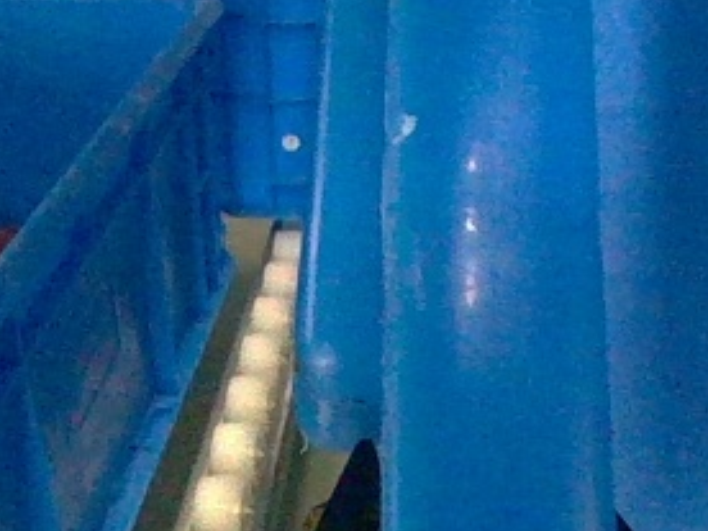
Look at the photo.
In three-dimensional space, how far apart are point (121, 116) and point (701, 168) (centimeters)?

Around 23.5 cm

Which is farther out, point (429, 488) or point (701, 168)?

Point (701, 168)

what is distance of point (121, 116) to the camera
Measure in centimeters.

Around 40.2 cm

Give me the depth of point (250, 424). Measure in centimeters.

Around 51.3 cm

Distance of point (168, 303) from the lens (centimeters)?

Around 48.2 cm

